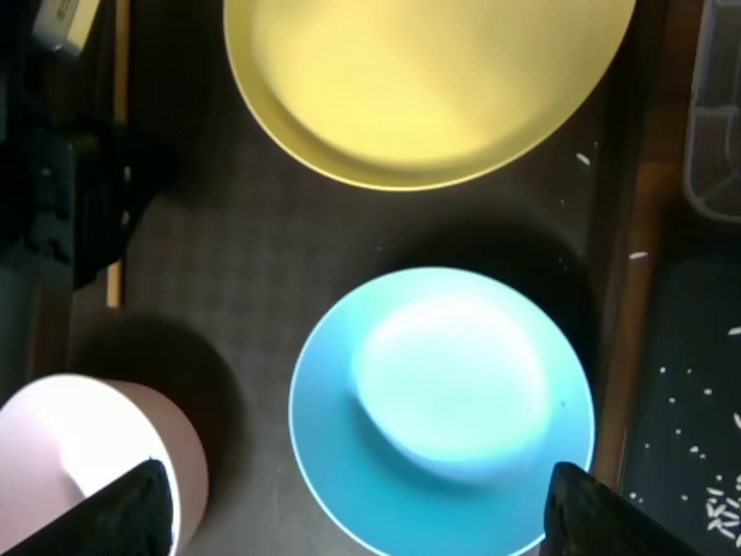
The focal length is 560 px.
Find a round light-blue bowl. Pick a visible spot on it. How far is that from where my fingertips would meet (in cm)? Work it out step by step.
Where the fingertips would meet: pixel (350, 511), depth ≈ 9.5 cm
Round light-blue bowl: pixel (443, 524), depth ≈ 24.5 cm
Ahead = object depth − fingertip depth = 24.5 − 9.5 = 15.0 cm
Right of the fingertips ≈ 4.1 cm
Down from the fingertips ≈ 6.1 cm
Distance = √(ahead² + right² + down²) = √(15.0² + 4.1² + 6.1²) = 16.7 cm
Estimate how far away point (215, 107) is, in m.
0.29
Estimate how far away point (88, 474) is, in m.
0.32
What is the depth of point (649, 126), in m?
0.24
